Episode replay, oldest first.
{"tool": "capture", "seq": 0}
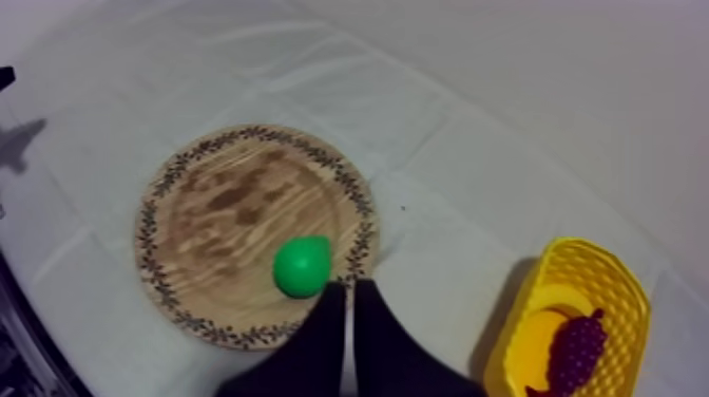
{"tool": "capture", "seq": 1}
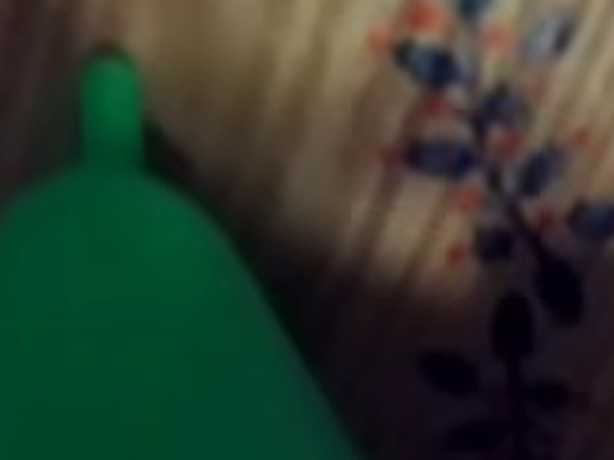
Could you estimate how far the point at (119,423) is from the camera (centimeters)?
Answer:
9.6cm
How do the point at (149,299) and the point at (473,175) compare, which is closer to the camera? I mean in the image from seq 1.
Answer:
The point at (149,299)
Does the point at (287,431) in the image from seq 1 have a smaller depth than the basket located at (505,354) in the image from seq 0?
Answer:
Yep
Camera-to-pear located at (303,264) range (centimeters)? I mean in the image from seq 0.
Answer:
41.1cm
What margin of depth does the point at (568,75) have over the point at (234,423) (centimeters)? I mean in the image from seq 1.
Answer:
2.9cm
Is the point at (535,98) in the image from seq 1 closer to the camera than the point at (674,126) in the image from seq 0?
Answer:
Yep
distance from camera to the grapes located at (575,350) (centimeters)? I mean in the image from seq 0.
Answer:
42.2cm
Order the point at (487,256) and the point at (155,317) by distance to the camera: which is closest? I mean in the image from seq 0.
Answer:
The point at (155,317)
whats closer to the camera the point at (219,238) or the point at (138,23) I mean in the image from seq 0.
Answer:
The point at (219,238)
